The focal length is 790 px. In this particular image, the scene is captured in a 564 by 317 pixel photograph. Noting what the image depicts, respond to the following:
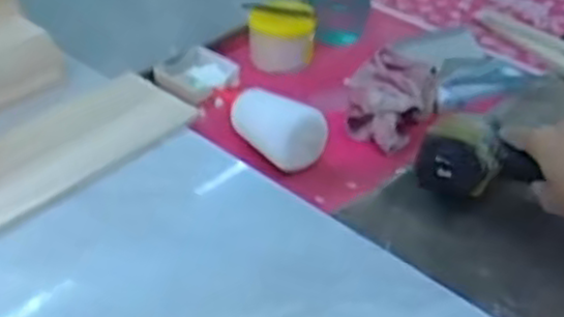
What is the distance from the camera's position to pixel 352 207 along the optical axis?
2.406 ft

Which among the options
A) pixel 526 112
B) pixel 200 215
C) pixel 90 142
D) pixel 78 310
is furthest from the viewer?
pixel 526 112

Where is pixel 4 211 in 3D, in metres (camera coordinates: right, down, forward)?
(-0.243, 0.047, 0.685)

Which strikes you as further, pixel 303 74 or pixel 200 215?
pixel 303 74

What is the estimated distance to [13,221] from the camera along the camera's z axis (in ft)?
2.224

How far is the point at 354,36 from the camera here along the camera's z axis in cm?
102.6

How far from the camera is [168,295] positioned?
0.618m

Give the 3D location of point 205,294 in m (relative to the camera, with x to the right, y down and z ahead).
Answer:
(-0.060, 0.107, 0.621)

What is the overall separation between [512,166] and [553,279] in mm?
104

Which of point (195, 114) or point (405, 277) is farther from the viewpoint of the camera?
point (195, 114)

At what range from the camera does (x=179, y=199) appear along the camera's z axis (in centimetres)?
70.6

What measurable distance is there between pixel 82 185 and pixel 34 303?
5.72 inches

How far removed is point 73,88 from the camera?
2.758ft

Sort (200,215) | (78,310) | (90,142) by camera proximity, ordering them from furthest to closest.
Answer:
(90,142) → (200,215) → (78,310)

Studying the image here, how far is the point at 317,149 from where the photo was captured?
2.511 ft

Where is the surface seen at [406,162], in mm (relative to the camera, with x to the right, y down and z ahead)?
(127, 4, 820)

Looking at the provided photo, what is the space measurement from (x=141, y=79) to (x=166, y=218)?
0.765 feet

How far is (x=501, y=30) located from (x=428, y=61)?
144 millimetres

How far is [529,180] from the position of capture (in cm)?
71.4

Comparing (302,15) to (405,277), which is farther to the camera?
(302,15)

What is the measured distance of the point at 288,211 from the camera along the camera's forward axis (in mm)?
705

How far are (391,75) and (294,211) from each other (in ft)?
0.873

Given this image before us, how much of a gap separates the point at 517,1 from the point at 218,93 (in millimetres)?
469
